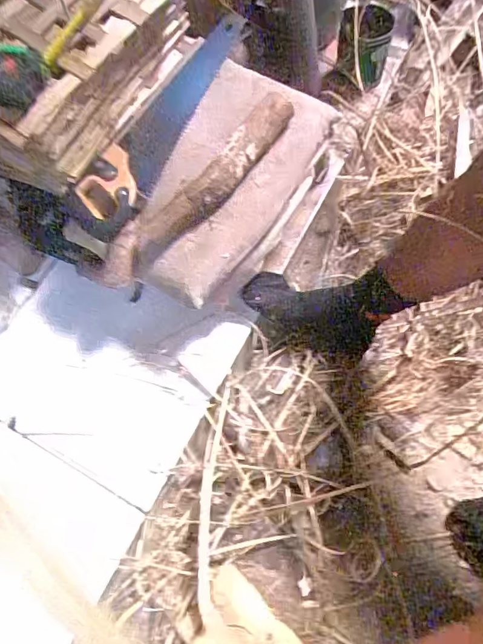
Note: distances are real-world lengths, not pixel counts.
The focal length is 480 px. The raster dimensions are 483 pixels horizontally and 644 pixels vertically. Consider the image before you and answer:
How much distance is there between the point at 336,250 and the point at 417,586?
549 millimetres

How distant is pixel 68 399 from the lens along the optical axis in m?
0.782

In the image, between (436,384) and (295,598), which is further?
(436,384)

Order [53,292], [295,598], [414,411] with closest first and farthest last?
[295,598]
[414,411]
[53,292]

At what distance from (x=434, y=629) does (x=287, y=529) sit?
0.761ft

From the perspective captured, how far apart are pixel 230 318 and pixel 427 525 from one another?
1.442 ft

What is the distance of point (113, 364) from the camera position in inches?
31.05

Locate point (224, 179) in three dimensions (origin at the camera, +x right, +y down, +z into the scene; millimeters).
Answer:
(-24, -208, 701)

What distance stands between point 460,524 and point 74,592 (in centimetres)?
56.4

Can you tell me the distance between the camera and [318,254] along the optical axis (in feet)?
3.027

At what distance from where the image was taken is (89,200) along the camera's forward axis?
2.378 ft

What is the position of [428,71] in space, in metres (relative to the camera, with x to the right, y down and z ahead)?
(0.354, -0.476, 0.910)

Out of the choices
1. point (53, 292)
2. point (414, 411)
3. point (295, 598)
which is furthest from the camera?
point (53, 292)

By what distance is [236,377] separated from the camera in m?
0.796

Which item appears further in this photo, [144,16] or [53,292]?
[53,292]

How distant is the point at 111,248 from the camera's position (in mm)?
726

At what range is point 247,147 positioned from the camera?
703mm

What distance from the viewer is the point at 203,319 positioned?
81.3 cm

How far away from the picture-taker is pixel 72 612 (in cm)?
68.3

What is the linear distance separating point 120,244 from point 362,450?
494 mm

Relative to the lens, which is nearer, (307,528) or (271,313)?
(307,528)

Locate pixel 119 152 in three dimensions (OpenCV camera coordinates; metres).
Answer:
(-0.188, -0.260, 0.738)

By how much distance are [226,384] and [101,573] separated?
32.5 centimetres
